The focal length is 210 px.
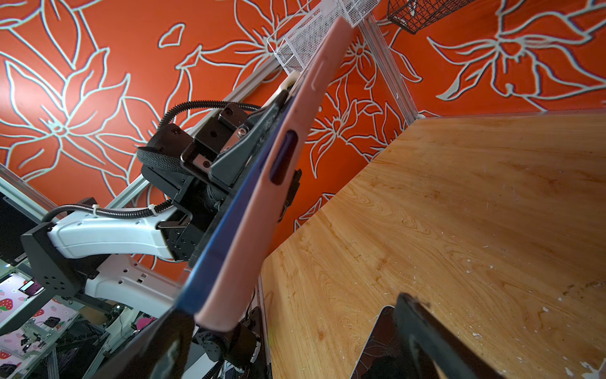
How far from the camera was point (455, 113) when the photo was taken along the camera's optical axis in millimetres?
621

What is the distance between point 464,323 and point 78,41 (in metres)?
0.930

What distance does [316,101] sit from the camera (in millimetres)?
86

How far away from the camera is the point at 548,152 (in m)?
0.361

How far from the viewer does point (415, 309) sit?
0.263ft

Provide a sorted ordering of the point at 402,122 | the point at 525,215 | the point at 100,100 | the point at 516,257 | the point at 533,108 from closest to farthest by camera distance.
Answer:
the point at 516,257
the point at 525,215
the point at 533,108
the point at 100,100
the point at 402,122

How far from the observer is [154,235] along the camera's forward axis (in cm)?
27.5

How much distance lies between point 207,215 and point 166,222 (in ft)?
0.186

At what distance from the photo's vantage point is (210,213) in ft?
0.885

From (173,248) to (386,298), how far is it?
1.116ft

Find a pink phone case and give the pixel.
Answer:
[262,196]

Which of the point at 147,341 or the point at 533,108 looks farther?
the point at 533,108

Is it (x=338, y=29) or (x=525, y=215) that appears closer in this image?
(x=338, y=29)

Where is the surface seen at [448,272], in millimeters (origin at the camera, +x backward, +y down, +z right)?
(-328, 129, 236)

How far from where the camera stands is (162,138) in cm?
22.7

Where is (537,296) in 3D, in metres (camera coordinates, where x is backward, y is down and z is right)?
(-0.249, 0.125, 0.284)

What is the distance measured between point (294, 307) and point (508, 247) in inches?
15.51

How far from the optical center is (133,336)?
89.0cm
